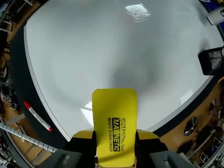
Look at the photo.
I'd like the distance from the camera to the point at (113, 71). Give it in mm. I'd say 185mm.
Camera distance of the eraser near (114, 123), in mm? Maybe 83mm.
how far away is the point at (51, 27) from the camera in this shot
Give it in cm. About 18.2cm from the camera.
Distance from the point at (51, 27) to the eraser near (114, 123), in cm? ~29.2cm
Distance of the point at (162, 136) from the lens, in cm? I'd say 20.5cm.
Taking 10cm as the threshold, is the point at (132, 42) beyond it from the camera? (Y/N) Y
